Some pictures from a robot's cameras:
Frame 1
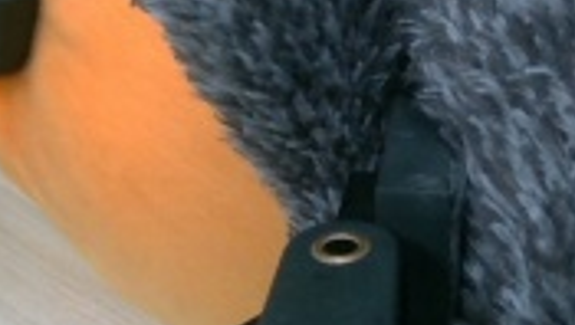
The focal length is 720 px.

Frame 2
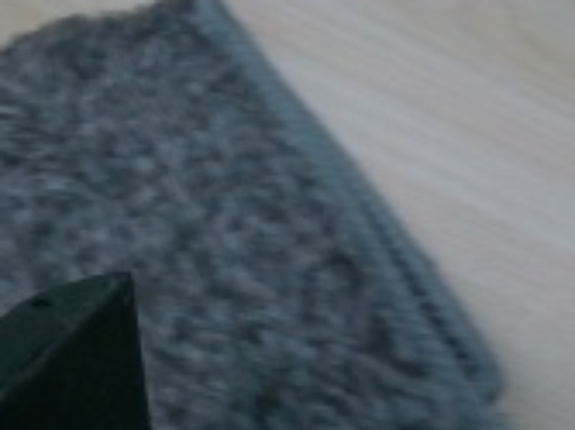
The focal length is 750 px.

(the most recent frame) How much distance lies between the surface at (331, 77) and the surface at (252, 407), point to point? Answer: Approximately 0.090 m.
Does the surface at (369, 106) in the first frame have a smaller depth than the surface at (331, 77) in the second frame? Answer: Yes.
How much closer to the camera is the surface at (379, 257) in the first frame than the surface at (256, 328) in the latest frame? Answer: 0.093 m.
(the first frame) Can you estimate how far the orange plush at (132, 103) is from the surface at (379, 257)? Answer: Approximately 0.081 m.
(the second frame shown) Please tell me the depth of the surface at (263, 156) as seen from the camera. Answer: Approximately 0.188 m.
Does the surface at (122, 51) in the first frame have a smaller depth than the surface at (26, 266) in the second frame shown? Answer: Yes.
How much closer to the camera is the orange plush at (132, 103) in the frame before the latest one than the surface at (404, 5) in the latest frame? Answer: 0.070 m.
